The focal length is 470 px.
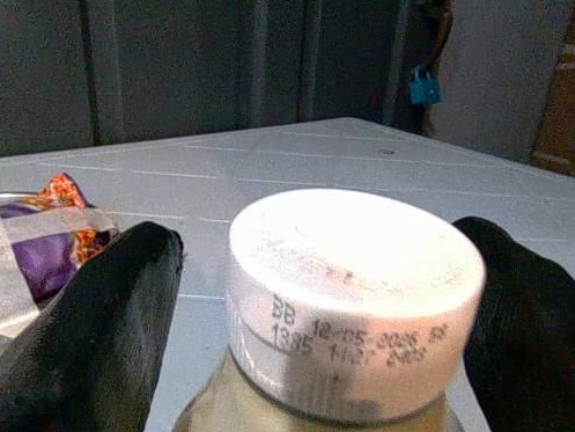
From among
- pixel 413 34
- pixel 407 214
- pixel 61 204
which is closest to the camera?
pixel 407 214

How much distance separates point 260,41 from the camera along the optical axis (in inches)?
26.84

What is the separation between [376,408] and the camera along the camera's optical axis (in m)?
0.063

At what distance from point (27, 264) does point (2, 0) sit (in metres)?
0.358

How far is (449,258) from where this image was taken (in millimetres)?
71

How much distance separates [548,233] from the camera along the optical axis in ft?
1.396

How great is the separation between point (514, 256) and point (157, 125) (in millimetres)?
596

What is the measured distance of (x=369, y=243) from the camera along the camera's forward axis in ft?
0.237

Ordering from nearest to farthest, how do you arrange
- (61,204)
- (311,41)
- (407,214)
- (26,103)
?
(407,214)
(61,204)
(26,103)
(311,41)

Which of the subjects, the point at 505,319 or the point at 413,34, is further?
the point at 413,34

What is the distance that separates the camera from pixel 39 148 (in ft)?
1.765

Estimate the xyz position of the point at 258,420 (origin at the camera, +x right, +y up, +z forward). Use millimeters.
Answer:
(-4, -29, 67)

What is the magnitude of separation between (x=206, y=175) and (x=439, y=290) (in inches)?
18.00

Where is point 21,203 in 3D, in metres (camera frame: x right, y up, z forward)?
(-0.181, 0.009, 0.314)

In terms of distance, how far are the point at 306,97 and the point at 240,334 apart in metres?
0.742

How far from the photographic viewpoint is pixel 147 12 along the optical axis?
1.862ft

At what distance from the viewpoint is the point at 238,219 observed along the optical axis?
0.236 feet

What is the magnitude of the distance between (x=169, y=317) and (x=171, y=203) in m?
0.346

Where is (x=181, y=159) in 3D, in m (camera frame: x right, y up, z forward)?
(-0.126, 0.067, 0.550)

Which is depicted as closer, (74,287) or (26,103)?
(74,287)

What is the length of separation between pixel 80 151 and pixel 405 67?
616mm

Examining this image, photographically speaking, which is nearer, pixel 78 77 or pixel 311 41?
pixel 78 77

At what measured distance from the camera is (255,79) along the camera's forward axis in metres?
0.698
